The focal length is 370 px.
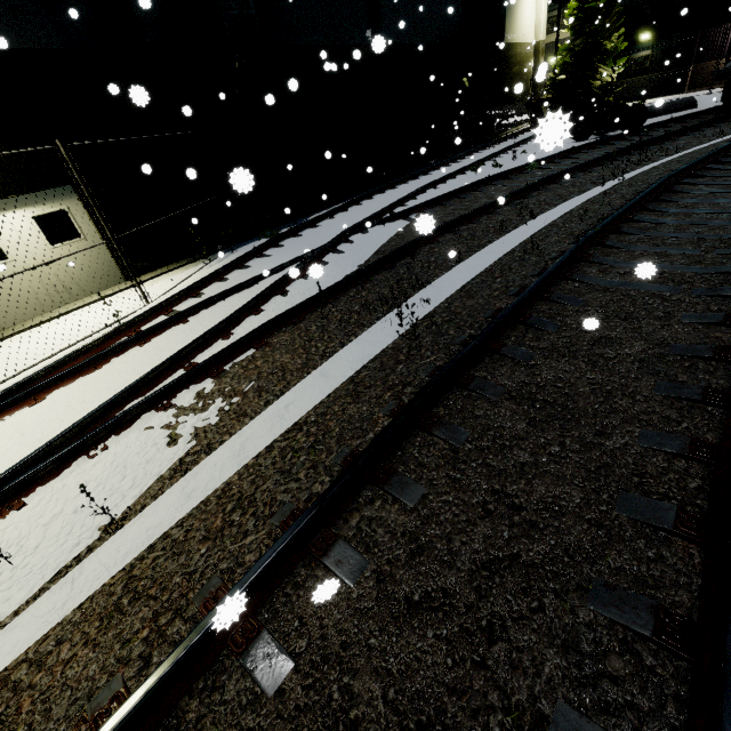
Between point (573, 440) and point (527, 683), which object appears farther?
point (573, 440)

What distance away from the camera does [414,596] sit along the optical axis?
7.00 ft

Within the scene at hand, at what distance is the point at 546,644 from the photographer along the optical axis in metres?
1.84

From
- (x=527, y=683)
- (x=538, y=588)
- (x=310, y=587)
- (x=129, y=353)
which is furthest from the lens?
(x=129, y=353)

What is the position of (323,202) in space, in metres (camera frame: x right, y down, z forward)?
(-1.70, -6.64, 14.92)

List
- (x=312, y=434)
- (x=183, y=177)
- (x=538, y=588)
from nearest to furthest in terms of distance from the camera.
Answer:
1. (x=538, y=588)
2. (x=312, y=434)
3. (x=183, y=177)

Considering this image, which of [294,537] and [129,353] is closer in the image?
[294,537]

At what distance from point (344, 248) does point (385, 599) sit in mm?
7224

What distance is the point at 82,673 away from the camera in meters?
2.14

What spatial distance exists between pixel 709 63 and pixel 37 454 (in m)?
42.2

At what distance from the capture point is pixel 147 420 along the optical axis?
13.3ft

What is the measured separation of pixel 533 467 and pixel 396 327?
2.90 m

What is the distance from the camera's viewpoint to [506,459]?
2.81 meters

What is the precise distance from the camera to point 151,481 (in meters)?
3.42

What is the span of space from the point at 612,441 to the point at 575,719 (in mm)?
1798

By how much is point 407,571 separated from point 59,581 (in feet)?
8.80

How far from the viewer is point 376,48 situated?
3.67 metres

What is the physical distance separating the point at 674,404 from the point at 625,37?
3752 centimetres

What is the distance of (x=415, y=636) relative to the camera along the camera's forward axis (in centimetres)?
197

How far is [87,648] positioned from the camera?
2279mm

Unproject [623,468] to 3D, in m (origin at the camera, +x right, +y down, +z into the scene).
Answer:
(1.81, 0.72, 2.56)

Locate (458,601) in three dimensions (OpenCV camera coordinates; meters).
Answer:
(0.53, 1.34, 2.07)

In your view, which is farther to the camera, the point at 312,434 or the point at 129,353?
the point at 129,353
